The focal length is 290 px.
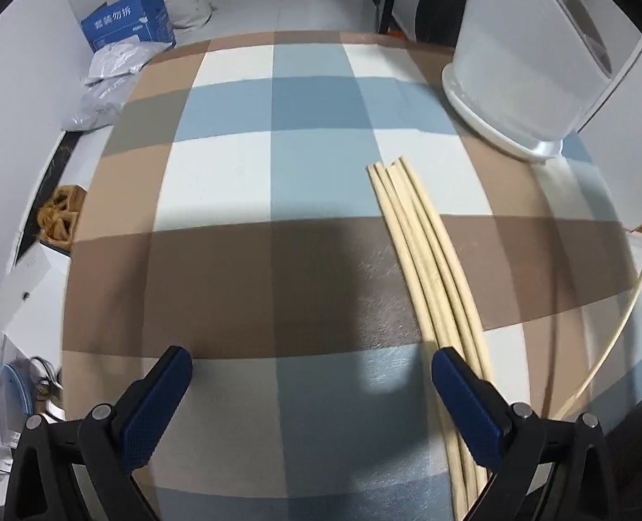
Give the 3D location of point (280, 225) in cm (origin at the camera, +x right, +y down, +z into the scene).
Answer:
(-1.8, -1.6, 12.9)

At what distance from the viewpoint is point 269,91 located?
0.540 ft

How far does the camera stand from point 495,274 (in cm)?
12.6

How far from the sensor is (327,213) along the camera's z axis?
132 millimetres

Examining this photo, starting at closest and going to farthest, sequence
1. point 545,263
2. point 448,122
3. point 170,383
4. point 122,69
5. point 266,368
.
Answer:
point 170,383
point 266,368
point 545,263
point 448,122
point 122,69

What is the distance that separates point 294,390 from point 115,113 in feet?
3.102

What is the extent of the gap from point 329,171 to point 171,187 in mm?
84

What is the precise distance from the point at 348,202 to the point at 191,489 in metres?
0.152

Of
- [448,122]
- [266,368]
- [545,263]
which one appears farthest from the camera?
[448,122]

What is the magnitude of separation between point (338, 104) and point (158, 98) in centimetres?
13.3

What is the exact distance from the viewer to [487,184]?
147mm

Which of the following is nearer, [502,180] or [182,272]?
[182,272]

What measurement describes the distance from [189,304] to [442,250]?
118 mm

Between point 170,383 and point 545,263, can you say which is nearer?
point 170,383

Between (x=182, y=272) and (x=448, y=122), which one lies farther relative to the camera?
(x=448, y=122)

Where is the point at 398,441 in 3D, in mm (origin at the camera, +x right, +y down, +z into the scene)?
(33, 74, 97)

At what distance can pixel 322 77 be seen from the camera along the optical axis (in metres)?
0.173

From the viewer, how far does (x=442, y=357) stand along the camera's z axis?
9.6 centimetres

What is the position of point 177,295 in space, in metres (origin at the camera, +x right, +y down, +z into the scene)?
(-0.063, 0.015, 0.114)

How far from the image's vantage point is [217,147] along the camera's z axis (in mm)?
144

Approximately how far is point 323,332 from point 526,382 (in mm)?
108

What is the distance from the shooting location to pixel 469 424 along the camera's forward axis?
69 millimetres

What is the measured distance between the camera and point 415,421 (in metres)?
0.100
